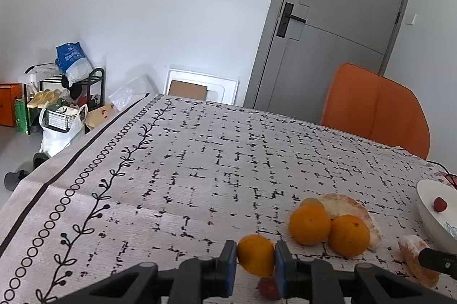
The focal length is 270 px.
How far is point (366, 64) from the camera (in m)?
1.60
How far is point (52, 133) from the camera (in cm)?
123.6
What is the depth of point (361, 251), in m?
0.23
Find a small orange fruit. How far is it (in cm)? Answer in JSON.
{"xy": [348, 238], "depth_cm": 23.0}
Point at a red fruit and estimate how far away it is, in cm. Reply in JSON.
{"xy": [440, 204], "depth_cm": 36.1}
